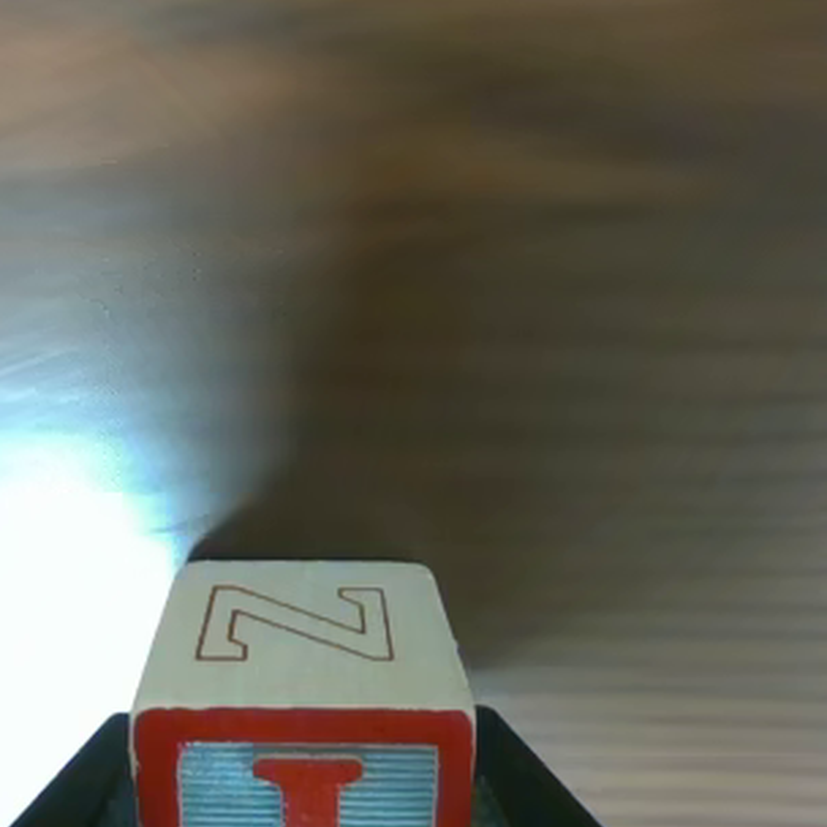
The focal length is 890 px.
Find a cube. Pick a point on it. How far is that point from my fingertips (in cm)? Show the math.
Where the fingertips would meet: pixel (286, 779), depth ≈ 9.5 cm
Cube: pixel (306, 700), depth ≈ 7.4 cm
Ahead = object depth − fingertip depth = 7.4 − 9.5 = -2.1 cm
Right of the fingertips ≈ 0.2 cm
Down from the fingertips ≈ -1.4 cm
Straight-line distance = √(ahead² + right² + down²) = √((-2.1)² + 0.2² + (-1.4)²) = 2.5 cm
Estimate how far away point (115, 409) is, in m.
0.101
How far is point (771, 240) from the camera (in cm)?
9.0
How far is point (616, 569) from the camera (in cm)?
10.2
